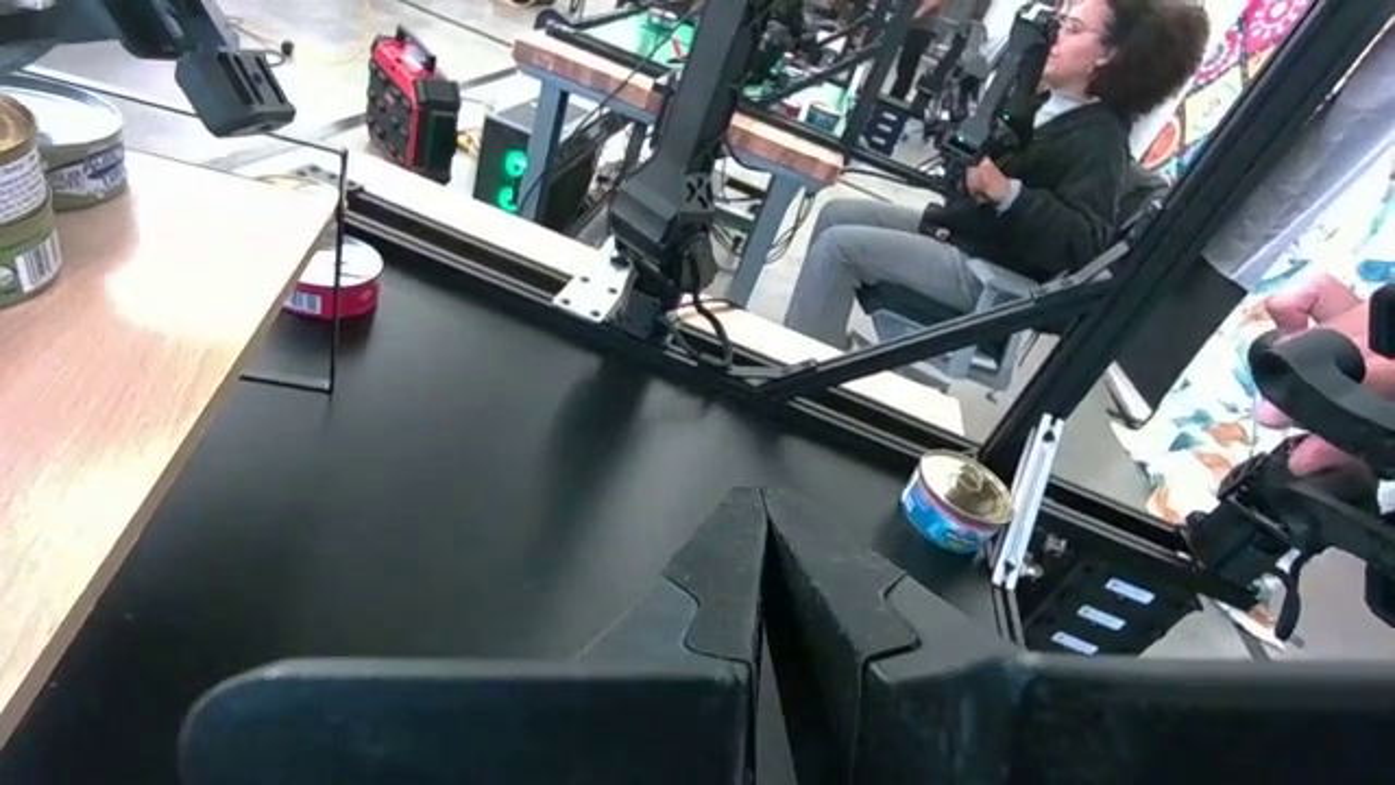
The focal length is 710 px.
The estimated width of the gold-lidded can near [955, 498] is 8 centimetres.
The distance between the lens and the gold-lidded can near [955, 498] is 59 centimetres.
